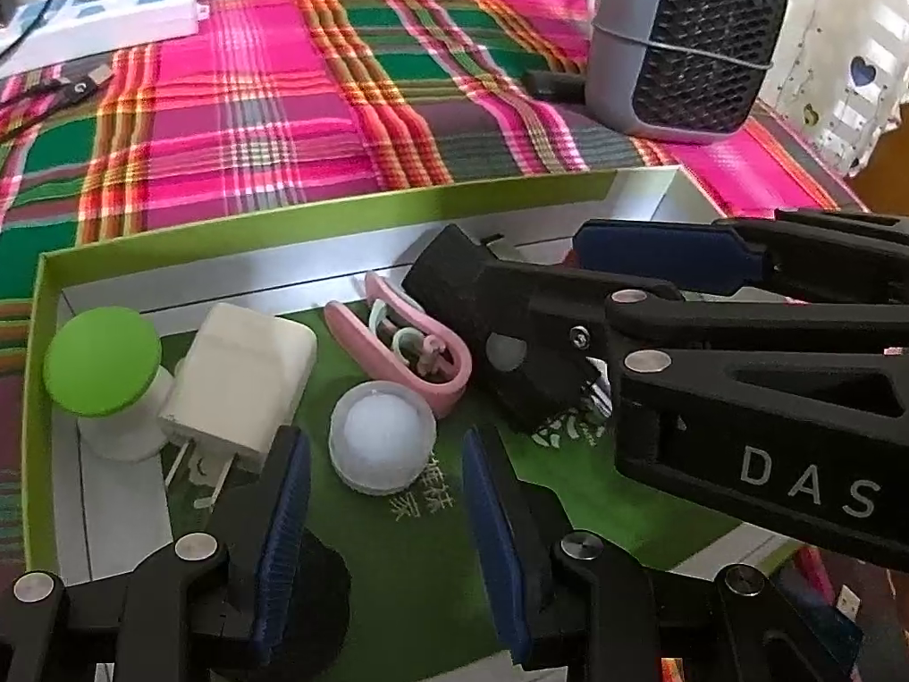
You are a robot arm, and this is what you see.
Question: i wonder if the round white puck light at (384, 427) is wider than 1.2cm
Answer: yes

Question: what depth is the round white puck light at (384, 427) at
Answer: I'd say 5.4in.

